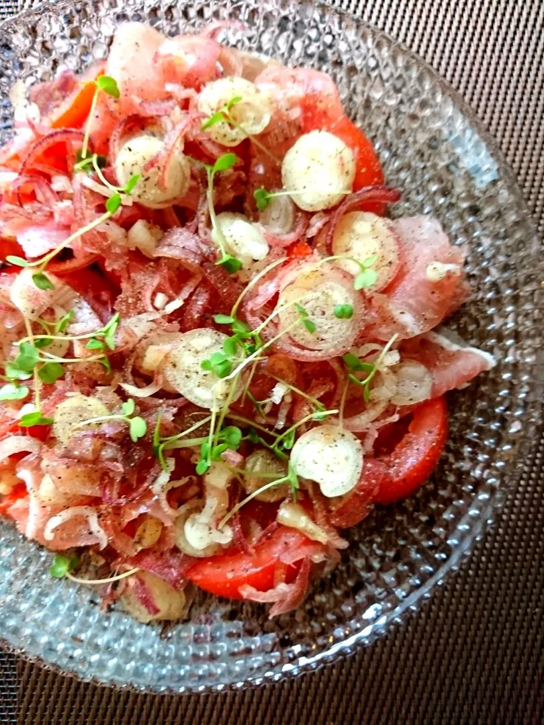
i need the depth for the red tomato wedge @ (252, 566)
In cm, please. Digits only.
36.6

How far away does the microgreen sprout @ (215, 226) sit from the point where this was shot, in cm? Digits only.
35.1

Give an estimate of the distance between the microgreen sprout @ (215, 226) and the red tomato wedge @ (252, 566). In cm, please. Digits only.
12.3

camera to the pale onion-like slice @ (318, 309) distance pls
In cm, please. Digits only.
34.7

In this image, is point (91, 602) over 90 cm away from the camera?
no

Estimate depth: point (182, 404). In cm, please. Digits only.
36.4

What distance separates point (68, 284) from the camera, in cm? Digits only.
36.6

